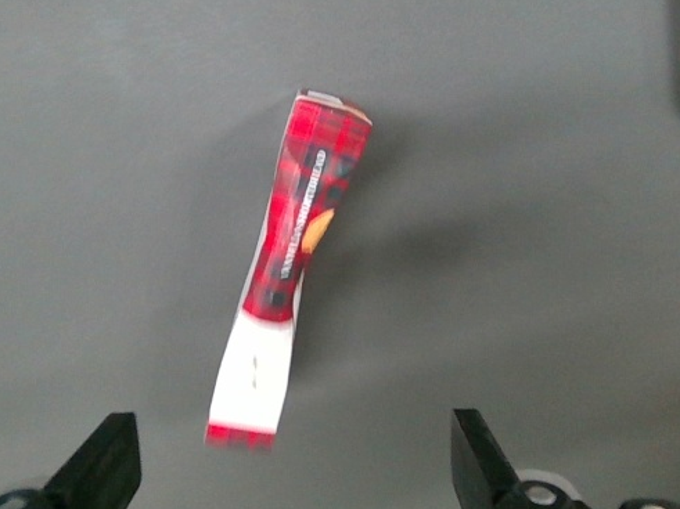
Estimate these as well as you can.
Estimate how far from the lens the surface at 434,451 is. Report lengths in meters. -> 0.463 m
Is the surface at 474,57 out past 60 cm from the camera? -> No
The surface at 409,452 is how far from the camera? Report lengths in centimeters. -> 46.0 cm
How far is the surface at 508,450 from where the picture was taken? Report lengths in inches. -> 18.5 in
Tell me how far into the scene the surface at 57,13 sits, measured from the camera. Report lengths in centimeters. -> 32.1 cm
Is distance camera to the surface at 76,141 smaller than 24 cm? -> No
